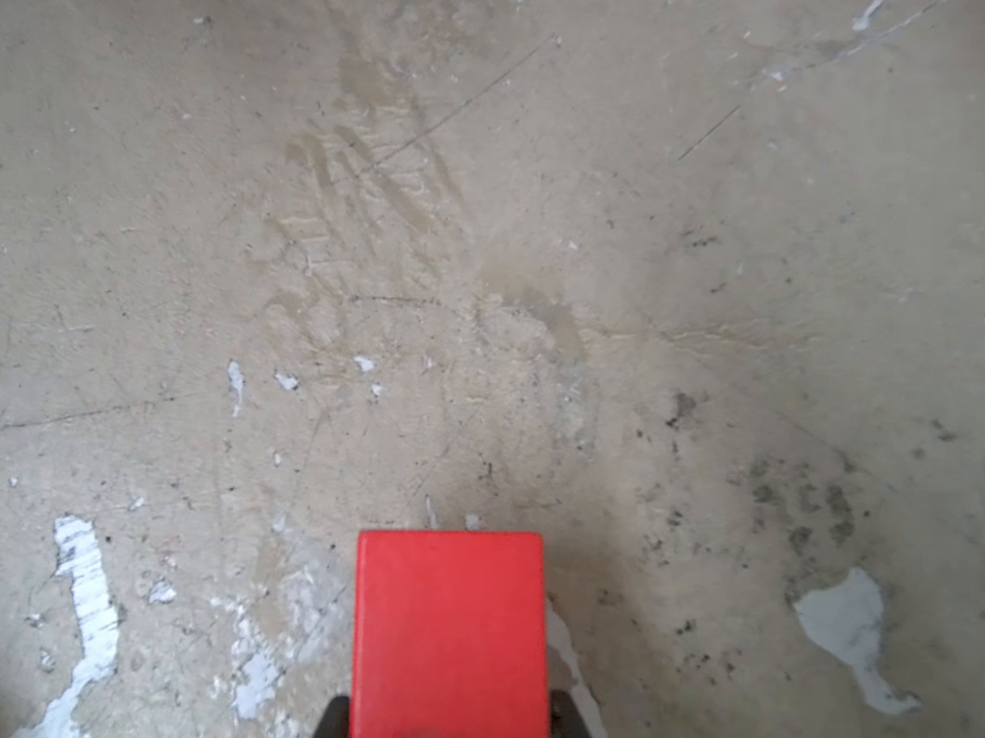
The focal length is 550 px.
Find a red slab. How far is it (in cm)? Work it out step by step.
Position in the image: (448, 711)
Edges: (351, 720), (549, 720)
Size in pixels = 549 - 351 = 198 px
Real size ≈ 3.0 cm
Depth = focal length × real size / size in pixels = 550 × 3.0 / 198 = 8.3 cm
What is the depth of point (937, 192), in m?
0.152
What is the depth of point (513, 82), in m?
0.159
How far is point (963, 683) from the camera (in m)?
0.123
